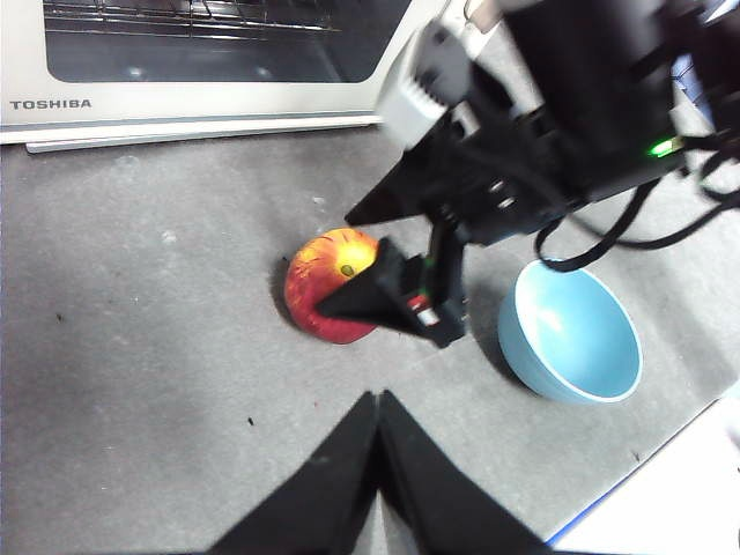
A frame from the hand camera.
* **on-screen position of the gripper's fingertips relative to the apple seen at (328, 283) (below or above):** below
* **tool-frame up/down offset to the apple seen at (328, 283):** down by 5.0 cm
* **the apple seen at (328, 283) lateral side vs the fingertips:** left
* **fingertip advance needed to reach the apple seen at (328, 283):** 20.8 cm
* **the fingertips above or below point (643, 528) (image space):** above
